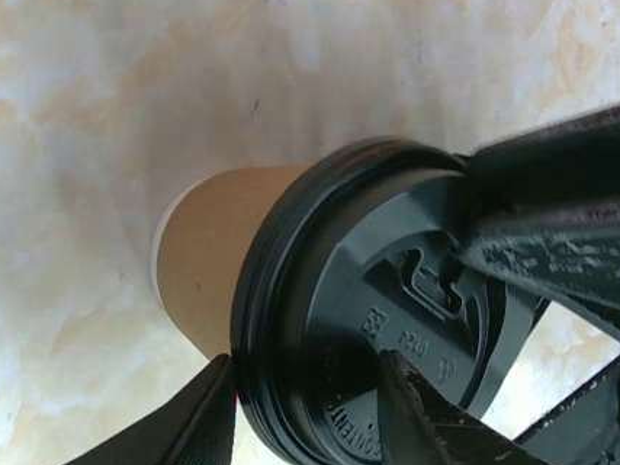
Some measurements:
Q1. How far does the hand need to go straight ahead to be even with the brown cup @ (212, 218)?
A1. 54 millimetres.

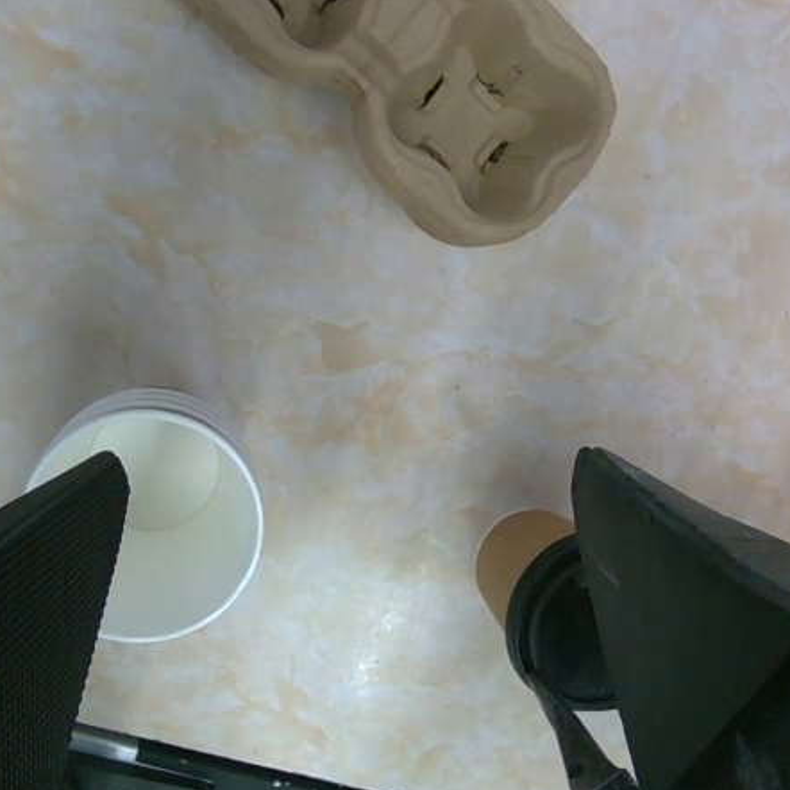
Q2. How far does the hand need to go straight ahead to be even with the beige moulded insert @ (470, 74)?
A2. 275 millimetres.

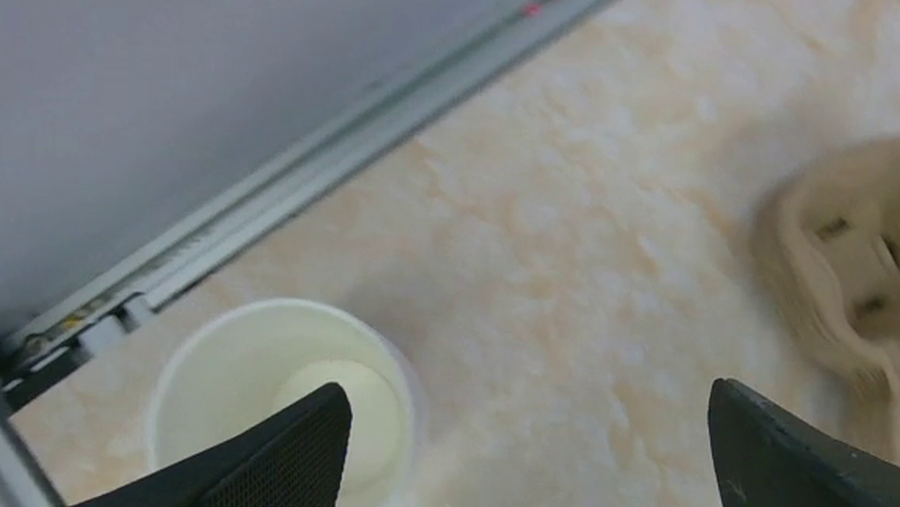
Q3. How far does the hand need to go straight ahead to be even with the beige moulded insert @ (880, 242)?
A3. 179 millimetres.

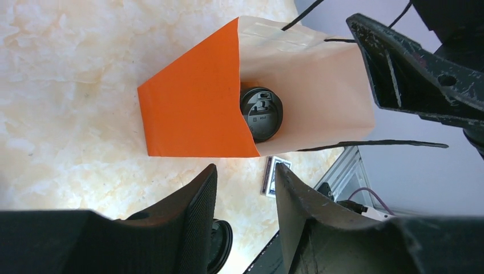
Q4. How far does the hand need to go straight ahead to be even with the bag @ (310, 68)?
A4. 238 millimetres.

